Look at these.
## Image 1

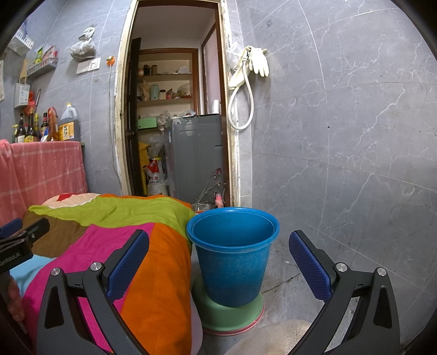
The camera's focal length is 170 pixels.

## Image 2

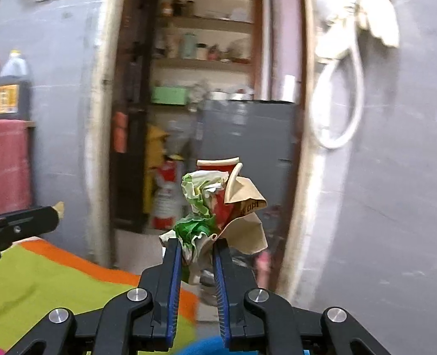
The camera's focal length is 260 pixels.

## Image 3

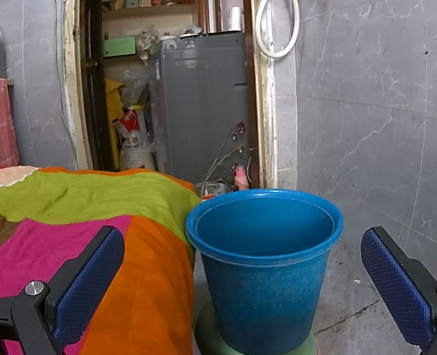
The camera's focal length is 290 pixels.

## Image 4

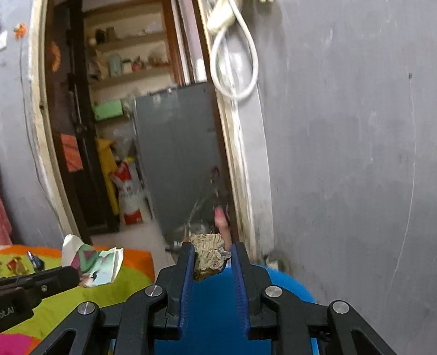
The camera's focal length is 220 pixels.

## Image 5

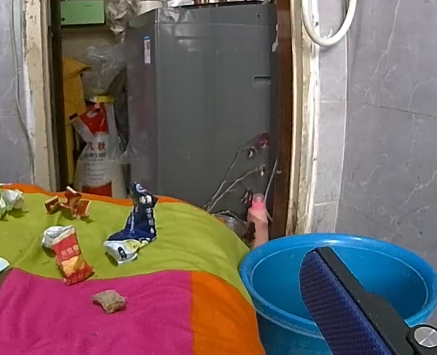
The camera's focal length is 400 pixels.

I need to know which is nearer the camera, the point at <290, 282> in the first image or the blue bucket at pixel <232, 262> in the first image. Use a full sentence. Of the point at <290, 282> in the first image and the blue bucket at pixel <232, 262> in the first image, nearest the camera position is the blue bucket at pixel <232, 262> in the first image.
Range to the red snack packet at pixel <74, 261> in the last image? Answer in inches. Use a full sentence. The red snack packet at pixel <74, 261> in the last image has a depth from the camera of 13.6 in.
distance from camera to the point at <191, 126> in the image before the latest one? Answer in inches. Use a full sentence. Relative to the camera, the point at <191, 126> in the image before the latest one sits at a depth of 45.2 in.
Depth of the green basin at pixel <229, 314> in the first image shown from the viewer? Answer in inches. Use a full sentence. Looking through the camera, the green basin at pixel <229, 314> in the first image shown is about 17.1 in away.
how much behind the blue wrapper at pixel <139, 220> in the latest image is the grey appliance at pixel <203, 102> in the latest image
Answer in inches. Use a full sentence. The difference in camera distance, the grey appliance at pixel <203, 102> in the latest image minus the blue wrapper at pixel <139, 220> in the latest image, is 35.3 in.
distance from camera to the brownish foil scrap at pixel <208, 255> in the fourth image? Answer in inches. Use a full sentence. The range from the camera to the brownish foil scrap at pixel <208, 255> in the fourth image is 4.5 in.
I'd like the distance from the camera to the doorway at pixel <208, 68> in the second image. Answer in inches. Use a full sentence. The depth of the doorway at pixel <208, 68> in the second image is 77.7 in.
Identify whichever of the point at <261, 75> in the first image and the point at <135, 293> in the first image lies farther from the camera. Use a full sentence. Seen from the camera, of the point at <261, 75> in the first image and the point at <135, 293> in the first image the further one is the point at <261, 75> in the first image.
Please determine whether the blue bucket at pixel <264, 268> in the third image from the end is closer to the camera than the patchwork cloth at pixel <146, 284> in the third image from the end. No.
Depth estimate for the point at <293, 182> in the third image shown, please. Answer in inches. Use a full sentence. The point at <293, 182> in the third image shown appears at a camera distance of 46.3 in.
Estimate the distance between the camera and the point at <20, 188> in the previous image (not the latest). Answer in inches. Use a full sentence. The distance between the lens and the point at <20, 188> in the previous image (not the latest) is 23.1 in.
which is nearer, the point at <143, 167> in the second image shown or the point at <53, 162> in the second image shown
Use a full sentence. Between the point at <53, 162> in the second image shown and the point at <143, 167> in the second image shown, the nearer to the camera turns out to be the point at <53, 162> in the second image shown.
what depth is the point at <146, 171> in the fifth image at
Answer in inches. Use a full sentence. The z-distance from the camera to the point at <146, 171> in the fifth image is 61.5 in.
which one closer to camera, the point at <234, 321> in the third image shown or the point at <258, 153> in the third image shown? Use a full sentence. Weighing the point at <234, 321> in the third image shown against the point at <258, 153> in the third image shown for camera distance, the nearer is the point at <234, 321> in the third image shown.
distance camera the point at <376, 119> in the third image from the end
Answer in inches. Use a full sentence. The camera is separated from the point at <376, 119> in the third image from the end by 26.4 in.
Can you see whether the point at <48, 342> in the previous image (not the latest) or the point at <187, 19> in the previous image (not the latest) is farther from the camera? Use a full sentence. Measured from the camera, the farther of the point at <48, 342> in the previous image (not the latest) and the point at <187, 19> in the previous image (not the latest) is the point at <187, 19> in the previous image (not the latest).
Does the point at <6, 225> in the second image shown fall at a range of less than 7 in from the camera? Yes.
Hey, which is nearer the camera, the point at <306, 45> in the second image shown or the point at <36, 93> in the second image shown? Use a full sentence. Of the point at <306, 45> in the second image shown and the point at <36, 93> in the second image shown, the lower depth value goes to the point at <36, 93> in the second image shown.
